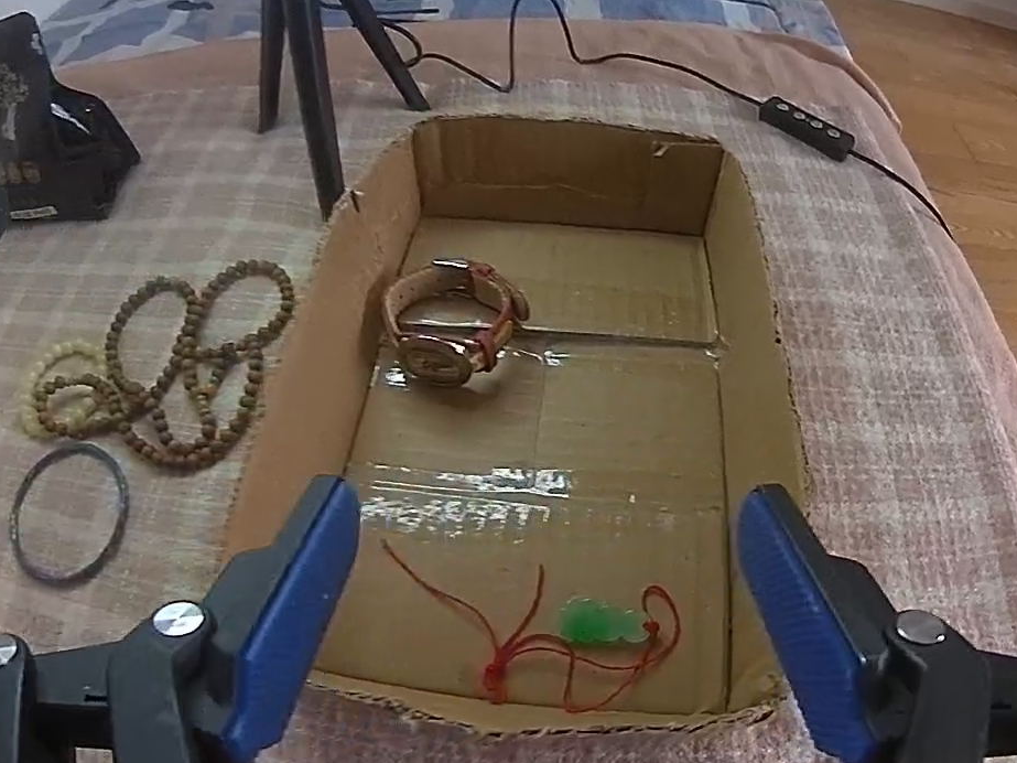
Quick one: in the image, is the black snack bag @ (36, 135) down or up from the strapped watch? up
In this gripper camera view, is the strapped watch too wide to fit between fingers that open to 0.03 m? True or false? true
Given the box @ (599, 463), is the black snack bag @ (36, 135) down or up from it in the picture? up
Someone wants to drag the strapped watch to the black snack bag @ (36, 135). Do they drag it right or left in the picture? left
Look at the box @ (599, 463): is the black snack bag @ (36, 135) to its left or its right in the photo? left
